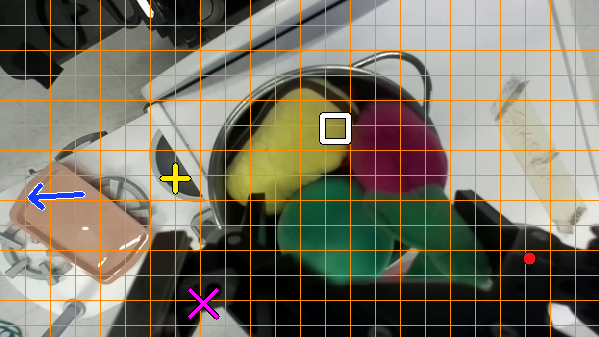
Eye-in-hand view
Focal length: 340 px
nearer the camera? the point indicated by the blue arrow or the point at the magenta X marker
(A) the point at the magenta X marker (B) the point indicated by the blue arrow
A
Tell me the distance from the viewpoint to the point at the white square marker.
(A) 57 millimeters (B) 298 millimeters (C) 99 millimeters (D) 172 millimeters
D
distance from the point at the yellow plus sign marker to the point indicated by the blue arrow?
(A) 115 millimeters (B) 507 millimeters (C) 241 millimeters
C
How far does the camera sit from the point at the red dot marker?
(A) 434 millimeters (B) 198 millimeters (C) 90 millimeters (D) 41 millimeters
C
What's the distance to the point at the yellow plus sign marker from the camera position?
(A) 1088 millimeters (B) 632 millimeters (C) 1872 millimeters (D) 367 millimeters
B
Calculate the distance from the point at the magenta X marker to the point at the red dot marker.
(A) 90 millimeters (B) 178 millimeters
A
